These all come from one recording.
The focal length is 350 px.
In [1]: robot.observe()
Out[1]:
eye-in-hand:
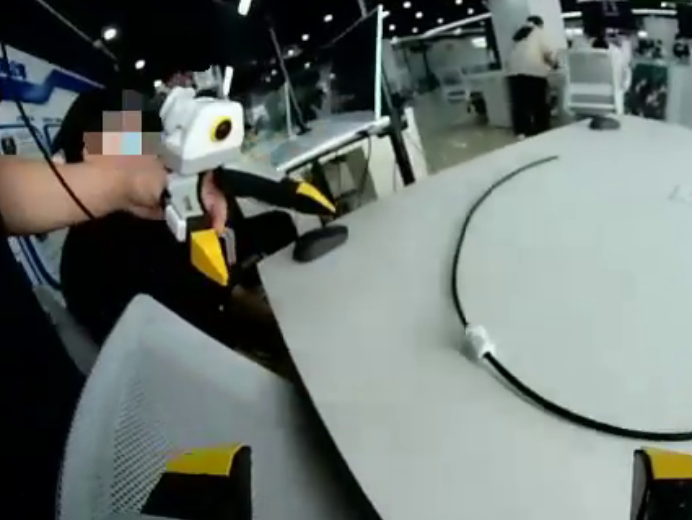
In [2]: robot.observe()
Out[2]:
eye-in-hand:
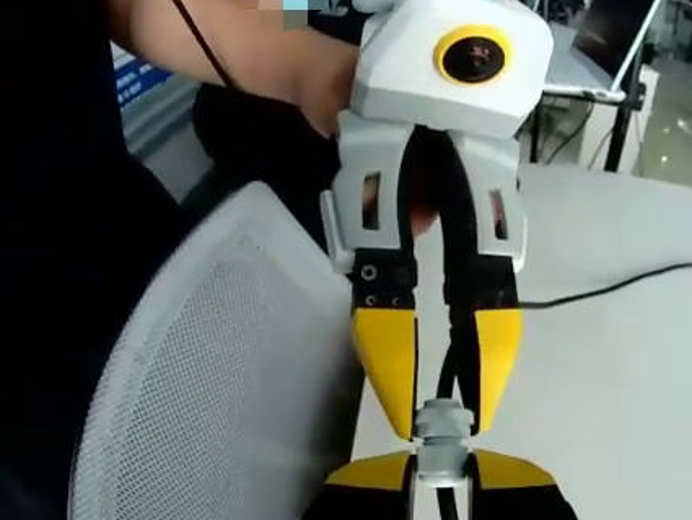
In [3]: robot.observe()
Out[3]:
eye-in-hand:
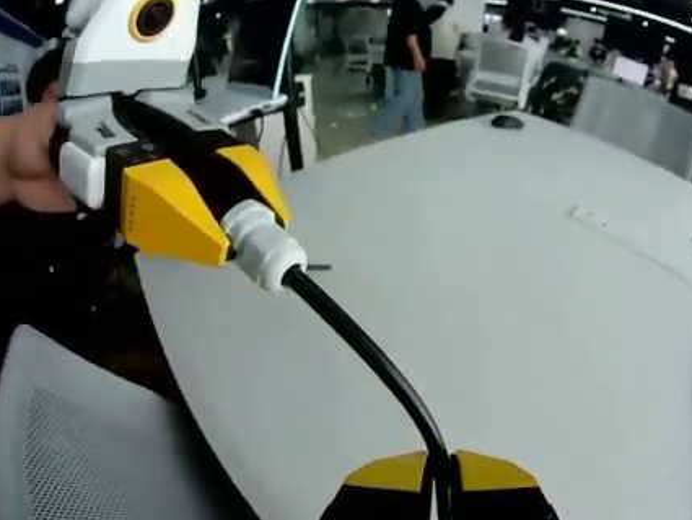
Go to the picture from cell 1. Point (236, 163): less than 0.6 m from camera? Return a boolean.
true
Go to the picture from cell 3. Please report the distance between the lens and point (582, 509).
about 0.159 m
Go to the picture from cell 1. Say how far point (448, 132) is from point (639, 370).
about 4.485 m
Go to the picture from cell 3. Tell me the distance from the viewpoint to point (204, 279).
about 0.431 m
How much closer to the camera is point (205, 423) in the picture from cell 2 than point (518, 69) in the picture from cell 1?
2.562 m
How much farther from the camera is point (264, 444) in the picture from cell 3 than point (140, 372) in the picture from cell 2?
0.038 m
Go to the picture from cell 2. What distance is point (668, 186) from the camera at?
about 0.408 m
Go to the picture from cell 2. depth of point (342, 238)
about 0.124 m
